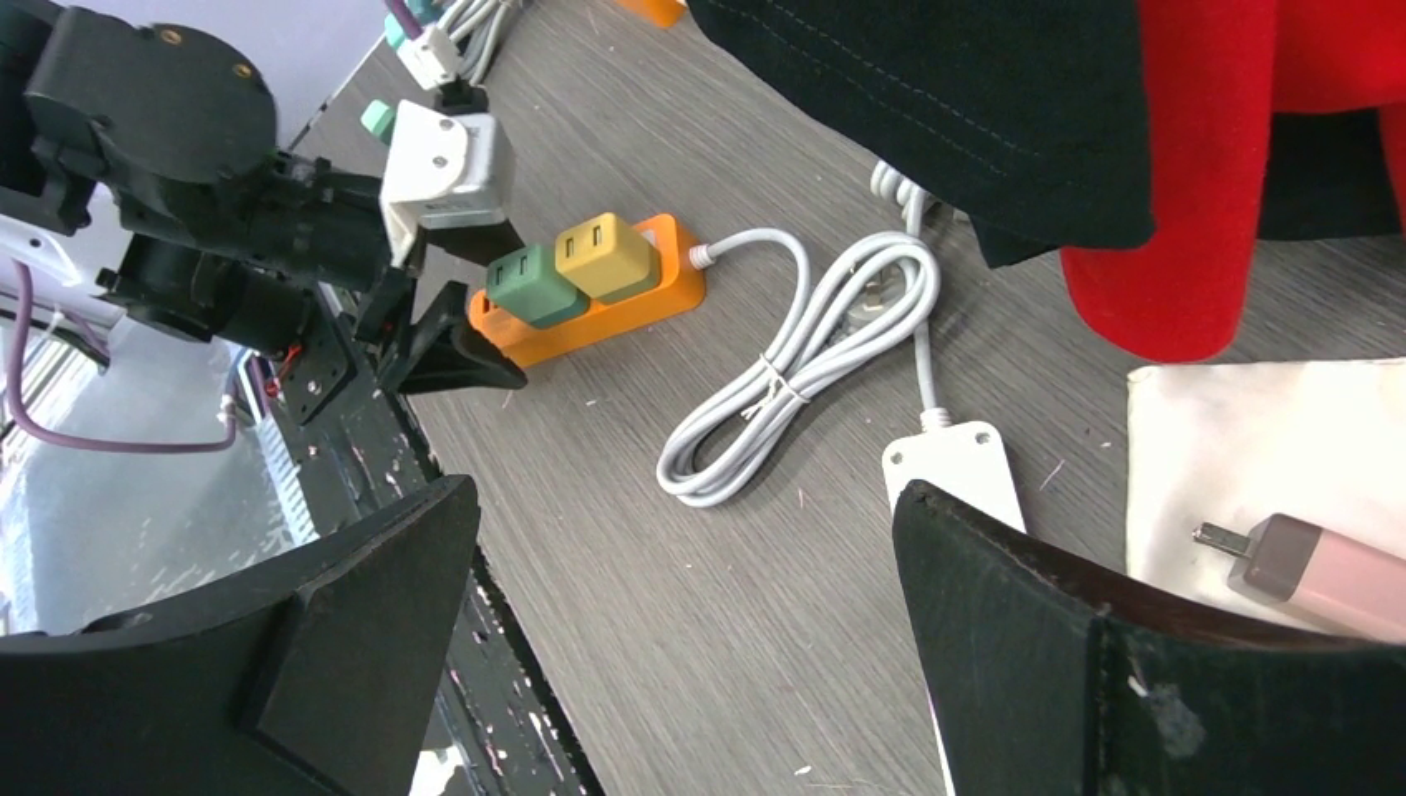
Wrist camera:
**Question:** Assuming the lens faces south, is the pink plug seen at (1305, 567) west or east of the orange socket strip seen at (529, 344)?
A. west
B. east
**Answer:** A. west

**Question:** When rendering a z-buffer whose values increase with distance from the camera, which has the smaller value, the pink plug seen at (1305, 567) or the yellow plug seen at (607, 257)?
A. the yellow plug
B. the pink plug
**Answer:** B. the pink plug

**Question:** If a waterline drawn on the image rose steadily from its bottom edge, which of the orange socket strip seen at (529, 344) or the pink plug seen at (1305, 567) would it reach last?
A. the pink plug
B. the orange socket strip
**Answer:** B. the orange socket strip

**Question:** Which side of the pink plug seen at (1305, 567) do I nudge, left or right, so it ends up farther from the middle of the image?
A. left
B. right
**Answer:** A. left

